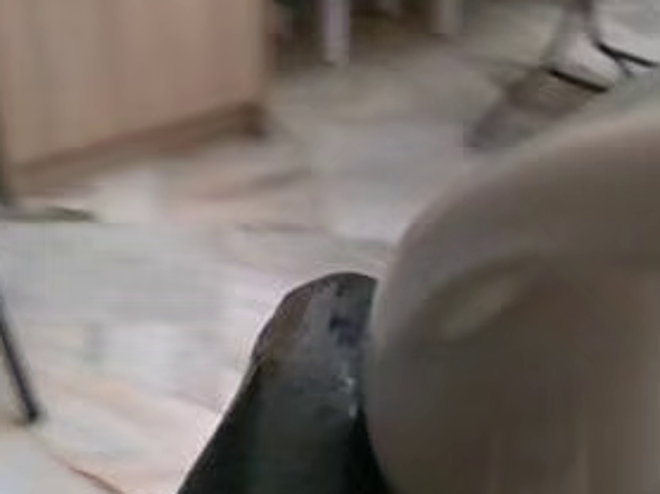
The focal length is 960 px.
The camera is separated from the spot at pixel <381, 433> by 63 mm.
From the lens, the spot at pixel <328, 288> is about 92 mm away.
A string stretched from the spot at pixel <554, 483> to the spot at pixel <656, 416> would measure 8 mm.
From the lens, the spot at pixel <554, 483> is about 59 mm away.
